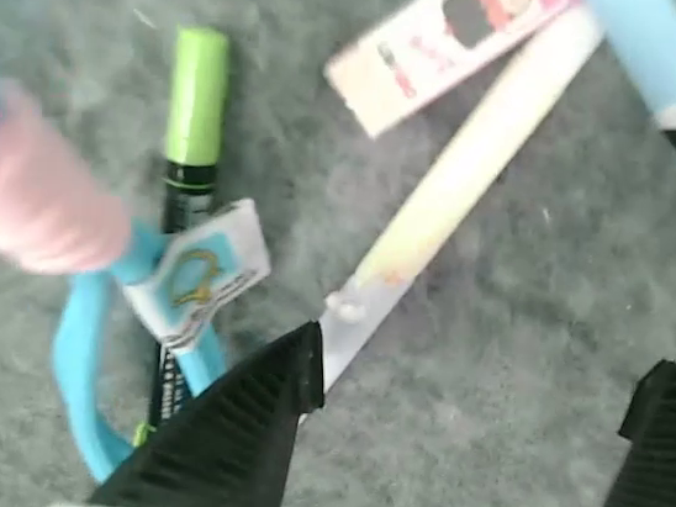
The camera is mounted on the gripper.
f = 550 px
- Need to know if point (x=461, y=196) is further from the camera than point (x=254, y=470).
= Yes
- How far does point (x=91, y=305) lie from the point of view of this shot? Give it in inches. Just the number.
= 4.3
- I'd like the distance from the camera to point (x=469, y=33). Give it in inches. Just the number.
= 4.0
- What depth would a depth sensor at the camera report for point (x=78, y=342)? Give it in inches. Just the number.
= 4.5
